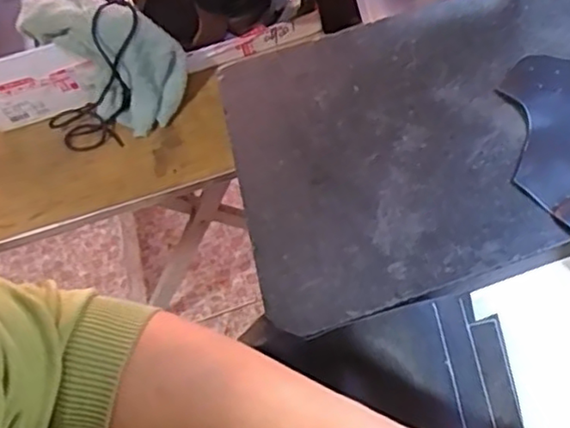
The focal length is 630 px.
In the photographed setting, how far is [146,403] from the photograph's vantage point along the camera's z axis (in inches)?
12.81

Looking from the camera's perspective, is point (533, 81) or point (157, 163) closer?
point (533, 81)

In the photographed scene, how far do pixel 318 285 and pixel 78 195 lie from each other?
500 millimetres

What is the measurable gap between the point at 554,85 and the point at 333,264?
0.713 ft

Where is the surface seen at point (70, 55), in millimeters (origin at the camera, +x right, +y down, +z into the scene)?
(-264, -202, 844)

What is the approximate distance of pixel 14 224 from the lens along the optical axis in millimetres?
825

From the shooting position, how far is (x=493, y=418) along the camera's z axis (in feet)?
1.215

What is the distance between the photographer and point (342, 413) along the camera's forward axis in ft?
1.040

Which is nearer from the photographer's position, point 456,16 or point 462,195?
point 462,195

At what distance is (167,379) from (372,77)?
290mm

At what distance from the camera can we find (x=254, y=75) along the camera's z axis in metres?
0.530

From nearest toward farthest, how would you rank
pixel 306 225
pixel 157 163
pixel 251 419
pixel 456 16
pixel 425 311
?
pixel 251 419
pixel 425 311
pixel 306 225
pixel 456 16
pixel 157 163

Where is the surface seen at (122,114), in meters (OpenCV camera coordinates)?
(-0.212, -0.135, 0.889)

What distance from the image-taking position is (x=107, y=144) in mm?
872

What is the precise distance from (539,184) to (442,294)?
10.5 centimetres

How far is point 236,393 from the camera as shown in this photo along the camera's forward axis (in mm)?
324

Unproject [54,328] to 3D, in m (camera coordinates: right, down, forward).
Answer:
(-0.106, 0.053, 0.328)

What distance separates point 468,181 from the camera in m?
0.434

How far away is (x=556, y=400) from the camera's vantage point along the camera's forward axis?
1.624ft

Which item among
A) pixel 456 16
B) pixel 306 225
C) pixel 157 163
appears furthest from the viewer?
pixel 157 163

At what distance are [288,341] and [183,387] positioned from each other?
9.9cm

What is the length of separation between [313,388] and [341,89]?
0.261 m

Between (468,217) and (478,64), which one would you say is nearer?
(468,217)
